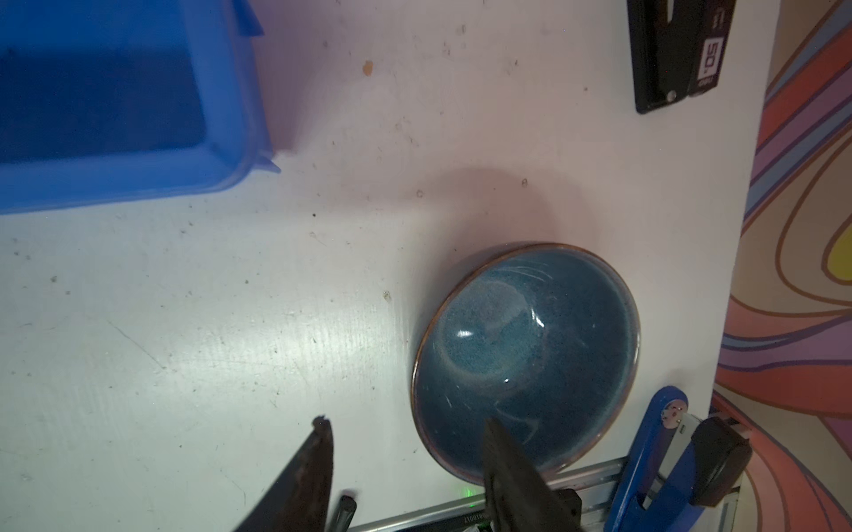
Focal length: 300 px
Question: If the end effector should aim straight at the black stapler @ [678, 50], what in-plane move is needed?
A. right 17.2 cm, up 11.6 cm
B. left 17.2 cm, down 11.6 cm
C. right 17.2 cm, down 11.6 cm
D. left 17.2 cm, up 11.6 cm
Answer: A

Question: Should you shift left or right to be lined up with the dark blue bowl @ [525, 350]?
A. right
B. left
Answer: A

Question: Is the gripper going to be short of the dark blue bowl @ [525, 350] even after moving 20 cm in the direction it points?
A. Yes
B. No
Answer: B

Question: From the tips of the fingers, how far forward along the approach axis is the black stapler @ [678, 50]?
A. 7.6 cm
B. 70.7 cm
C. 16.0 cm
D. 33.7 cm
Answer: C

